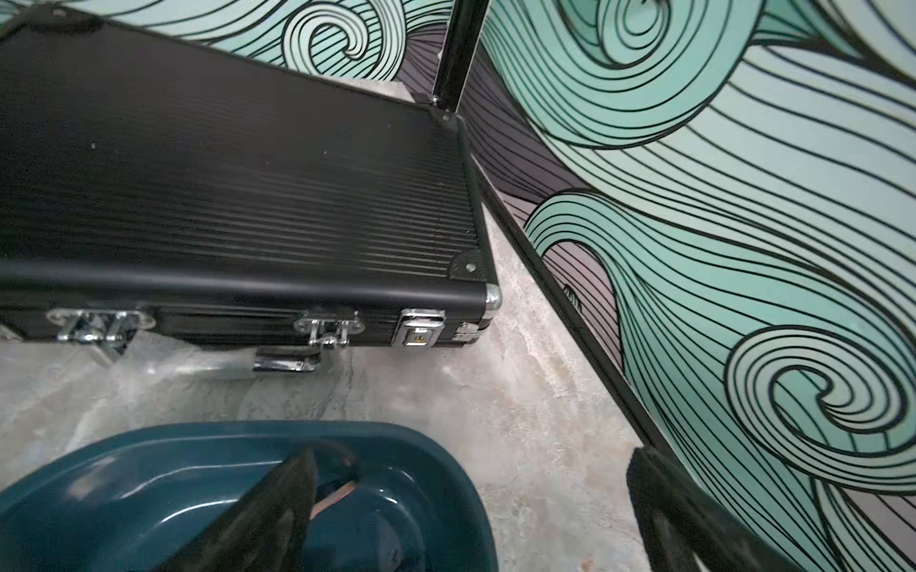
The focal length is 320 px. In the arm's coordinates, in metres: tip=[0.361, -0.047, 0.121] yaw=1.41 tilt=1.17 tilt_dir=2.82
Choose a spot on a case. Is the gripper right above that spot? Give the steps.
Case: at (223, 173)
Spot straight below the gripper: (399, 509)
Offset right in the image ~ -0.135 m
Offset up in the image ~ 0.144 m
Image right, in the arm's axes = (cos(yaw), sin(yaw)) = (cos(1.41), sin(1.41)) = (0.160, 0.987)
Image up, in the arm's axes = (-sin(yaw), cos(yaw)) = (-0.987, 0.160)
Move = offset right * image right + offset up * image up = -0.135 * (0.160, 0.987) + 0.144 * (-0.987, 0.160) = (-0.164, -0.110) m
Target = tip + move = (0.361, -0.047) + (-0.164, -0.110) = (0.197, -0.157) m
Length of the move = sqrt((-0.164)**2 + (-0.110)**2) = 0.197 m
Lined up (within 0.02 m)? 0.197 >= 0.02, so no
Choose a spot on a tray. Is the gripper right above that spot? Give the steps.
Tray: at (149, 471)
Spot straight below the gripper: (399, 509)
Offset right in the image ~ -0.111 m
Offset up in the image ~ 0.006 m
Image right, in the arm's axes = (cos(yaw), sin(yaw)) = (cos(1.41), sin(1.41)) = (0.160, 0.987)
Image up, in the arm's axes = (-sin(yaw), cos(yaw)) = (-0.987, 0.160)
Move = offset right * image right + offset up * image up = -0.111 * (0.160, 0.987) + 0.006 * (-0.987, 0.160) = (-0.024, -0.109) m
Target = tip + move = (0.361, -0.047) + (-0.024, -0.109) = (0.337, -0.156) m
Length of the move = sqrt((-0.024)**2 + (-0.109)**2) = 0.112 m
Lined up (within 0.02 m)? 0.112 >= 0.02, so no
